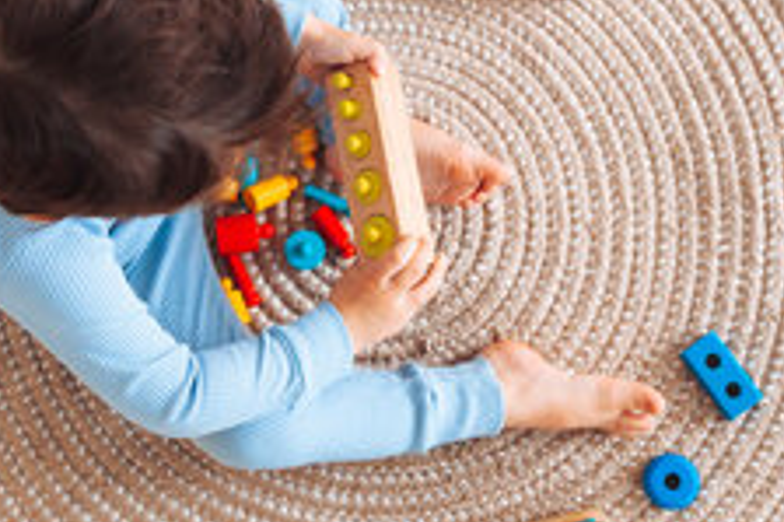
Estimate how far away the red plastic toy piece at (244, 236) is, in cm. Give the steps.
Edge pixels: (214, 233), (275, 233)
Physical span ≈ 3.8 cm
Span in the image = 275 − 214 = 61 px
Focal length ≈ 1310 px
Depth = focal length × physical span / span in the image = 1310 × 3.8 / 61 = 81.6 cm
